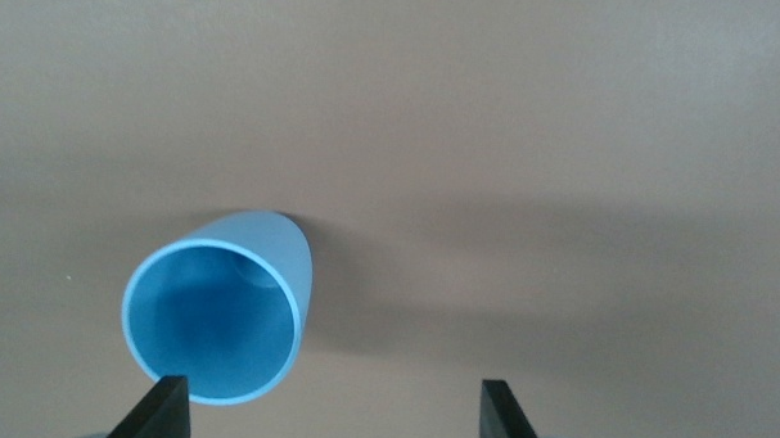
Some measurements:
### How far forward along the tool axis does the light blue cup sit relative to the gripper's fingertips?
12.2 cm

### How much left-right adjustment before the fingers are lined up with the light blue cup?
left by 7.7 cm

